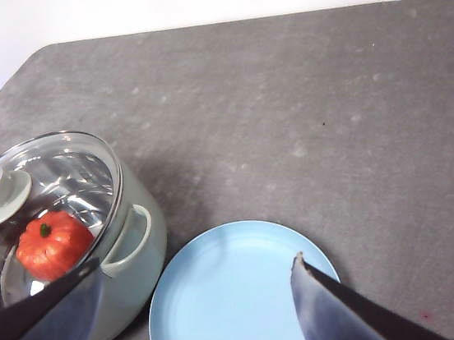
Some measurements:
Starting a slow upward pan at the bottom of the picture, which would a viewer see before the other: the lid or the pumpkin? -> the pumpkin
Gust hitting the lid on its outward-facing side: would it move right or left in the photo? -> right
